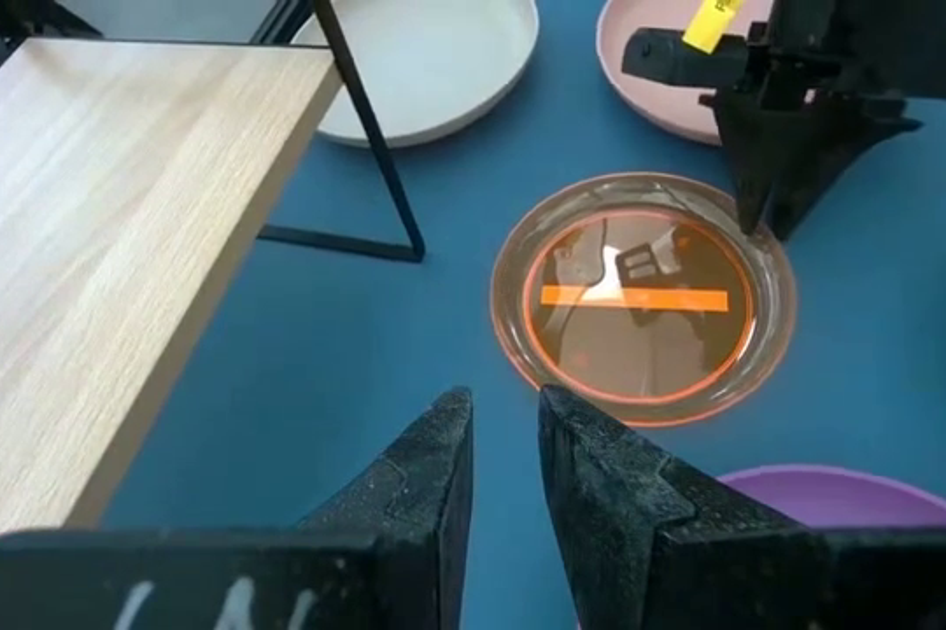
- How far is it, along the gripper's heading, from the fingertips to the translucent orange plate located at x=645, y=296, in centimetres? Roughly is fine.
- 20 centimetres
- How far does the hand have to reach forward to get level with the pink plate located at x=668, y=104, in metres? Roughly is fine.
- 0.30 metres
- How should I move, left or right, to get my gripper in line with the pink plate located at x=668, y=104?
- right
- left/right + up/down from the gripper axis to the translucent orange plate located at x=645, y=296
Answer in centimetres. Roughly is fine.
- right 9 centimetres and down 4 centimetres
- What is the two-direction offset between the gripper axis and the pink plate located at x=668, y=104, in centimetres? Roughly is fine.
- right 13 centimetres and up 6 centimetres
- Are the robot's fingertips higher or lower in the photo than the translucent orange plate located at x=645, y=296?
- lower
